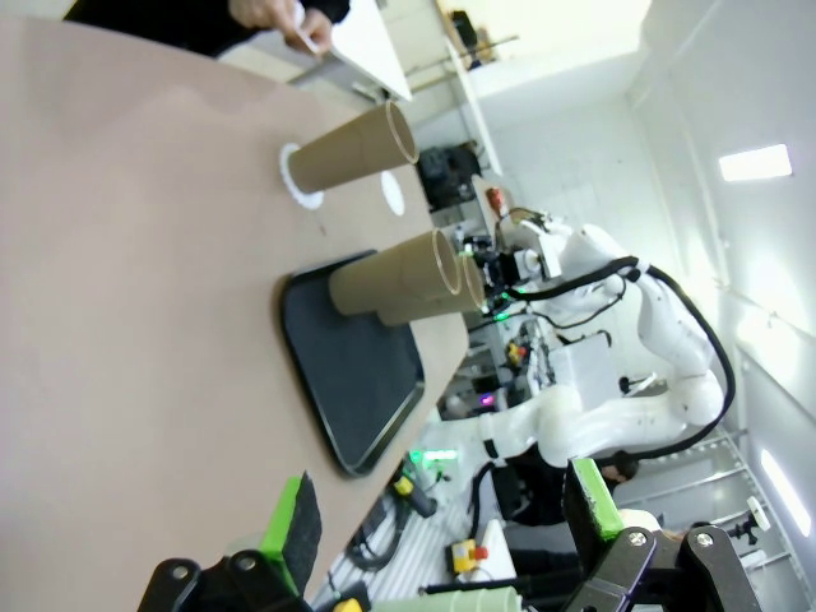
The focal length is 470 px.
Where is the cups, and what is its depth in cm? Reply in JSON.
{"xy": [351, 145], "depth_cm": 55.0}
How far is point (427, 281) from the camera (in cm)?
55.8
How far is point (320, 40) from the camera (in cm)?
59.3
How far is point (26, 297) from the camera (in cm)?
23.3
